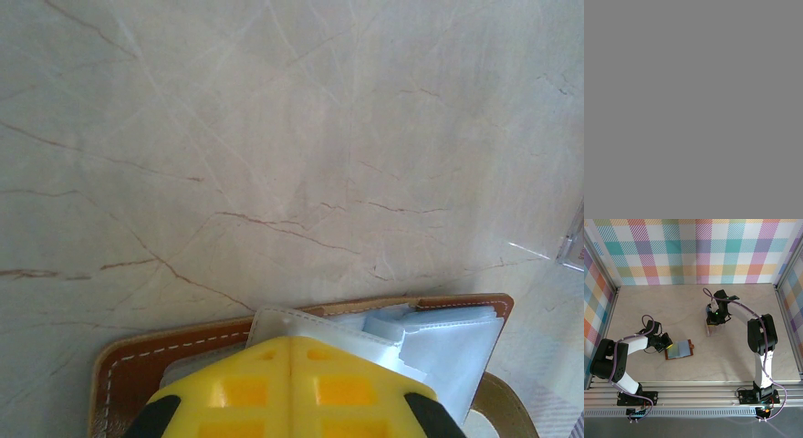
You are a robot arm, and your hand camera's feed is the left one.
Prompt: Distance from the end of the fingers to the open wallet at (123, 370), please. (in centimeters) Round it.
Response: 4 centimeters in a straight line.

